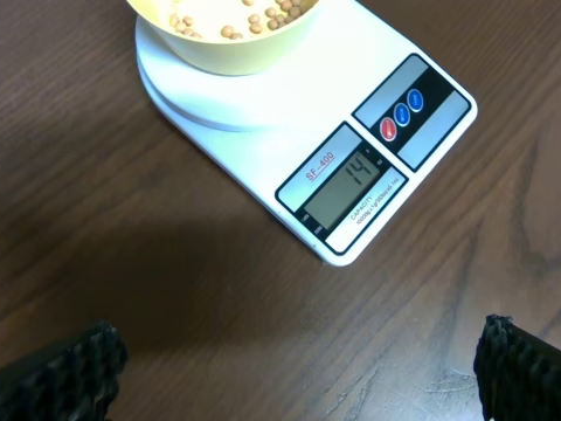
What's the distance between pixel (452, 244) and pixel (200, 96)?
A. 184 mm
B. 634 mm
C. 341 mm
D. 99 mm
A.
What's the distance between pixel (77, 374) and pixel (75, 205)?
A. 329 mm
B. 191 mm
B.
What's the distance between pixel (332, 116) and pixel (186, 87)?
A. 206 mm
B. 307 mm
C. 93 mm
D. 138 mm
C.
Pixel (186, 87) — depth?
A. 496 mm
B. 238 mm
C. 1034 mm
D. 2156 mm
B.
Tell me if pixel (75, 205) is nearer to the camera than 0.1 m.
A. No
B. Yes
A.
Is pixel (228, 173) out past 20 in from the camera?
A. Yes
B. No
B.
